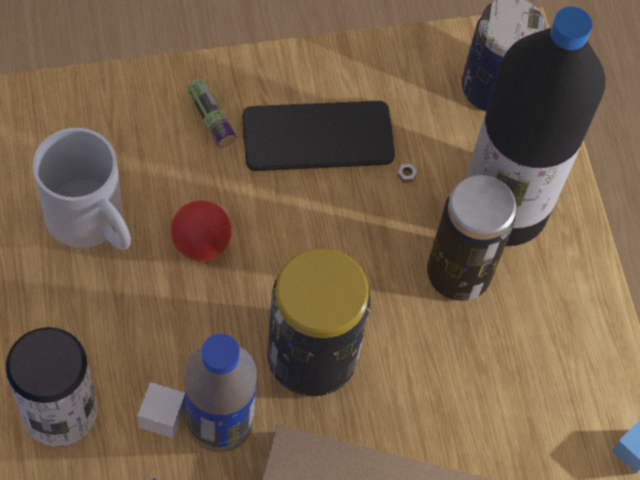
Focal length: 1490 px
1. Looking at this photo, what's the depth of the jar near column 471, row 237?
1.27 m.
2. How far into the scene is the nut near column 408, row 169, counting from the camera?
1.45 m.
3. Distance from the battery near column 211, row 113 to the jar near column 471, row 237?
0.31 m.
4. What distance separates the point at column 469, row 478 from the point at column 285, row 358?
0.19 m.
